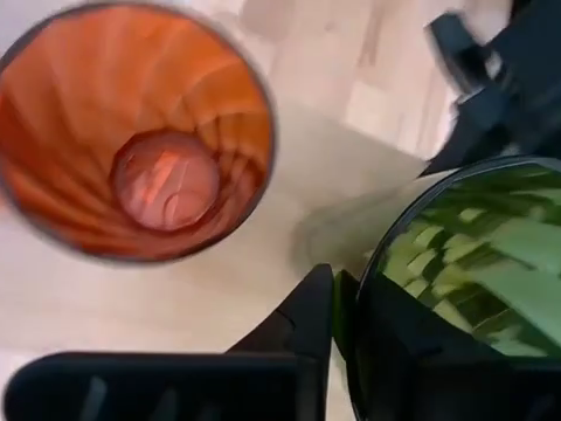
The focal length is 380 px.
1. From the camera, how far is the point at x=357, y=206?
10.4 inches.
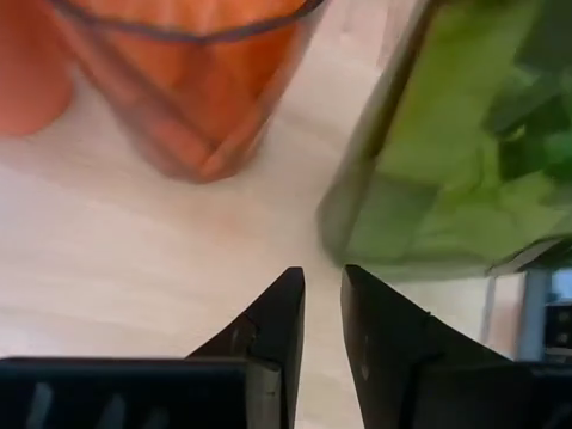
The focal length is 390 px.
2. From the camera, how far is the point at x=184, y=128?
5.2 inches.
